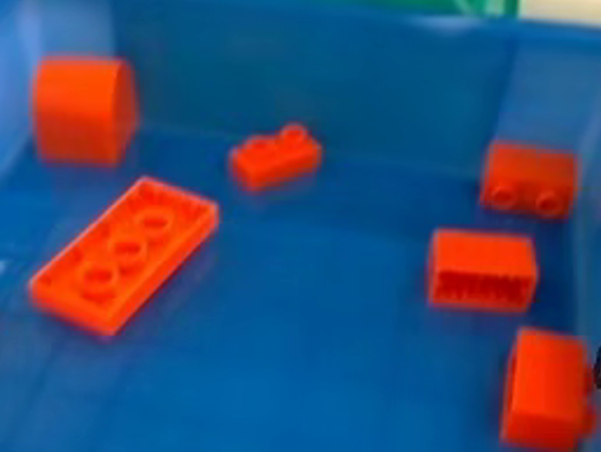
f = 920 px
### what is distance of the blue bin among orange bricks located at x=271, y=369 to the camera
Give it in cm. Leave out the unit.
26.6

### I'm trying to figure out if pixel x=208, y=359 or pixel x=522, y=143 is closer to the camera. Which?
pixel x=208, y=359

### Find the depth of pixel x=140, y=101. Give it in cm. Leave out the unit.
35.1

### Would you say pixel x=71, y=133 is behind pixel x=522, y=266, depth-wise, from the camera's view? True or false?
true

